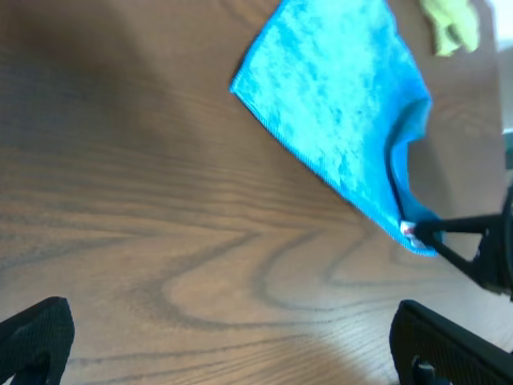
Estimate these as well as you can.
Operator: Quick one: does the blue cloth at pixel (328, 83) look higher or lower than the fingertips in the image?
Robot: Higher.
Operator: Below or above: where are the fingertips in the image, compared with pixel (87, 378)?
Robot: Above.
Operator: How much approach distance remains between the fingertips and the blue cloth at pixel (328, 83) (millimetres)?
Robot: About 309 mm.
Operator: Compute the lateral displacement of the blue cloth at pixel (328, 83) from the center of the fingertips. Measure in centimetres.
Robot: Right by 10.6 cm.
